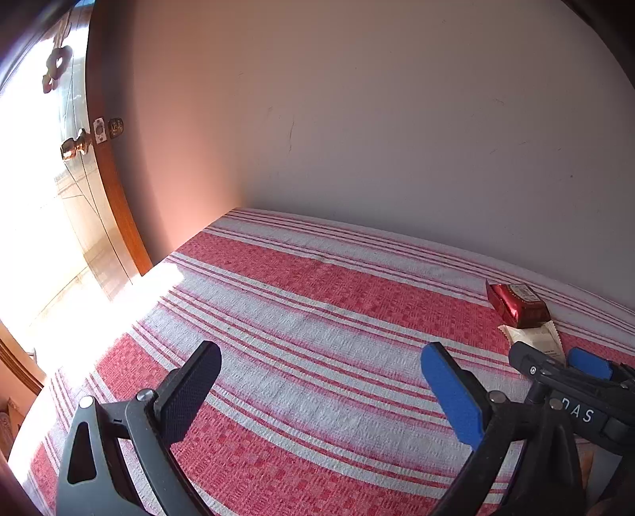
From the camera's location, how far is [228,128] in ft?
1.041

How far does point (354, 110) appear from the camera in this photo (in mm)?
240

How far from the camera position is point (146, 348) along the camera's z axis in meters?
0.166

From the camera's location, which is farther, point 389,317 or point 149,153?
point 149,153

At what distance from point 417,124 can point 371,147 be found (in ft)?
0.210

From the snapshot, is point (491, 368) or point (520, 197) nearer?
point (491, 368)

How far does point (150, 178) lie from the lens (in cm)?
47.2

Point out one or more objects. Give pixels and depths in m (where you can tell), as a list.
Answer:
- red packet (518, 306): 0.154 m
- beige packet (536, 337)
- wooden door (107, 179)

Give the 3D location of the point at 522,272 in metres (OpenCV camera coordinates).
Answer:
(0.257, 0.000, 0.230)

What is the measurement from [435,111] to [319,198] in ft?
0.637

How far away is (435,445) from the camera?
108mm

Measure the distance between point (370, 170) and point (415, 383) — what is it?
24.1cm

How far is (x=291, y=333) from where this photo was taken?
0.183 m

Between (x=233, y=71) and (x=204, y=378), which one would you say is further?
(x=233, y=71)

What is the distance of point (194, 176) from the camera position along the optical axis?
0.406m

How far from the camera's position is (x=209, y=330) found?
0.184 meters

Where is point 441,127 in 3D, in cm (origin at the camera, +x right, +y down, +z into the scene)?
(13.4, -15.9, 20.9)

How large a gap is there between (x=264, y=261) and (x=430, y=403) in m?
0.206
